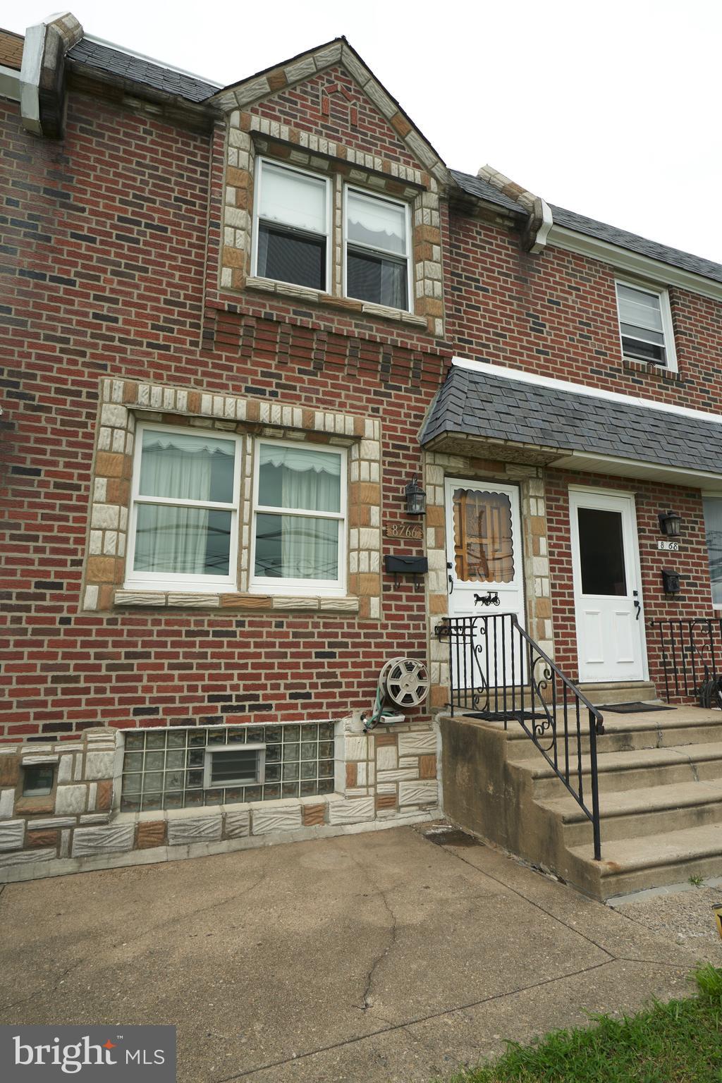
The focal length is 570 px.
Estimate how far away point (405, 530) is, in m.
5.28
